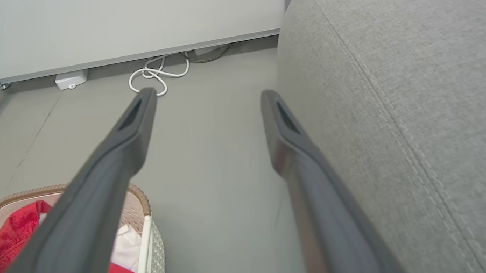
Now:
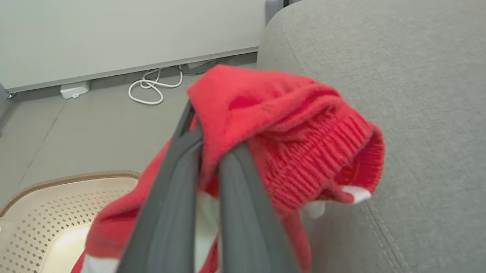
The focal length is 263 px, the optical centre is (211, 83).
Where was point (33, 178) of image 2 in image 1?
[22, 179]
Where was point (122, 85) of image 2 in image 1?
[123, 75]
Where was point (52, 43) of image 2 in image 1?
[41, 28]
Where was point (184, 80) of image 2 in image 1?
[191, 68]
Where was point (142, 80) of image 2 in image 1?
[144, 69]
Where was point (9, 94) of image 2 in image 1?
[1, 85]
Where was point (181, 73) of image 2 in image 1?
[188, 61]
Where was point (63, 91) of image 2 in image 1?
[58, 81]
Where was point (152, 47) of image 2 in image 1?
[153, 31]
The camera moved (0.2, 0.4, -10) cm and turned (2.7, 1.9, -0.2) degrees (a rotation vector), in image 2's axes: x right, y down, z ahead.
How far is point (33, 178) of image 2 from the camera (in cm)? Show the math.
Same point in image 1: (22, 179)
Lens distortion: too large to triangulate
Depth: about 68.7 cm
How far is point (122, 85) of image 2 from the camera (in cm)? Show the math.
Same point in image 1: (123, 75)
Lens distortion: small
Corrected for the turn = (123, 75) rotated by (-2.7, -1.9, 0.2) degrees = (113, 87)
Parallax in x = 113 - 122 = -9 px, too small to triangulate
Depth: about 93.8 cm
